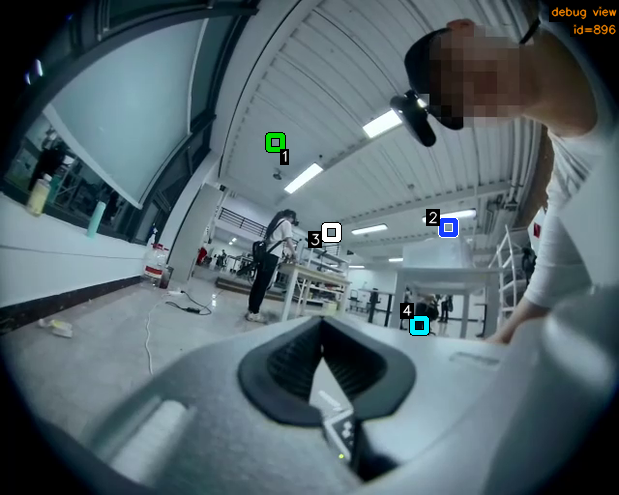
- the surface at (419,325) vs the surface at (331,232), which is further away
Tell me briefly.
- The surface at (331,232) lies farther out.
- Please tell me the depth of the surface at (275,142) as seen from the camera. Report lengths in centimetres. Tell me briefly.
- It's about 222 cm away.
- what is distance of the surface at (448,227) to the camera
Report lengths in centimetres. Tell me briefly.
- Somewhere near 318 cm.
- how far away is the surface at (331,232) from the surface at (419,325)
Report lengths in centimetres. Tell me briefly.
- That's roughly 356 cm.
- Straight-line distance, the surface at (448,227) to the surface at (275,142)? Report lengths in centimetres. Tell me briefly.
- It comes to 462 cm.
